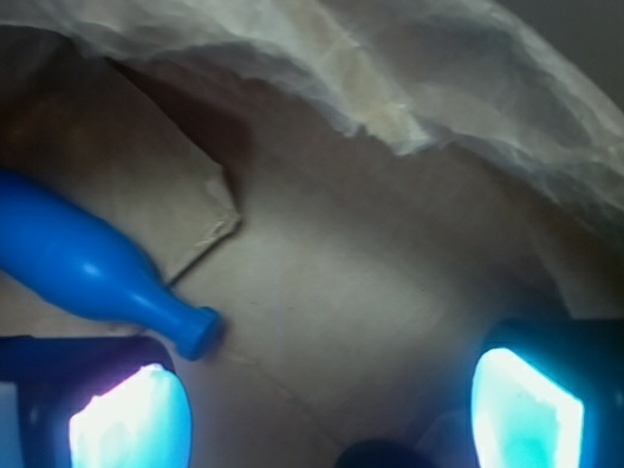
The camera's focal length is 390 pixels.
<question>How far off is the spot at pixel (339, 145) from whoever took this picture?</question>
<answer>14.0 centimetres.</answer>
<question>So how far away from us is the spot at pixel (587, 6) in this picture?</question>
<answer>14.0 centimetres.</answer>
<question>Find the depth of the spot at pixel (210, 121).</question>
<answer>15.4 centimetres.</answer>
